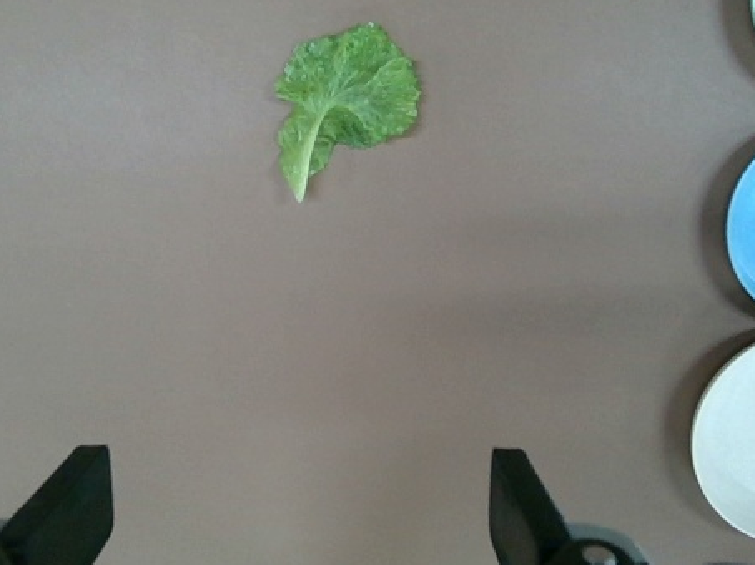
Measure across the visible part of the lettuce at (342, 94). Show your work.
Real size: about 13.8 cm
Opposite edges: (278, 136), (404, 54)
Size in the image = sqrt((404 - 278)^2 + (136 - 54)^2) = 150 px
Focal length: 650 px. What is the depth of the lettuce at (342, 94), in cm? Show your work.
Distance = focal length * real size / size in the image = 650 * 13.8 / 150 = 59.8 cm
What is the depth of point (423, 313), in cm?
63.5
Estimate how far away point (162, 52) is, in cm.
60.5
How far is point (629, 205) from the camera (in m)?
0.62
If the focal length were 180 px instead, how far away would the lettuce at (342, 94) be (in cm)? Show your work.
Distance = focal length * real size / size in the image = 180 * 13.8 / 150 = 16.6 cm
